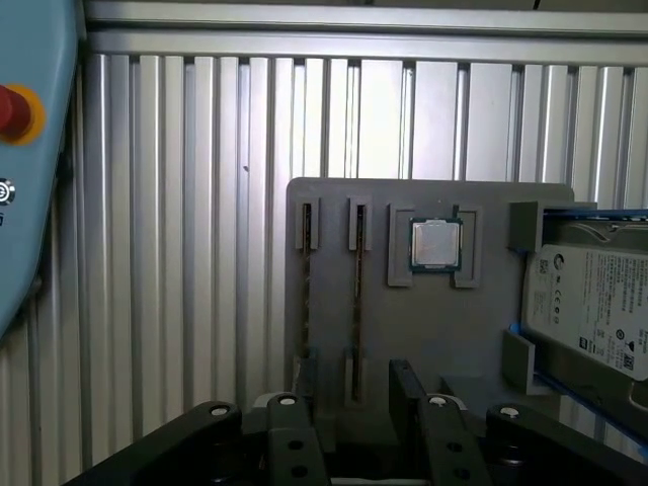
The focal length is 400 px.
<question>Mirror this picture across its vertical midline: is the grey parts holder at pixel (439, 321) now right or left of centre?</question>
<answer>left</answer>
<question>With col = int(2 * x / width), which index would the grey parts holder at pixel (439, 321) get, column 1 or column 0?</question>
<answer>column 1</answer>
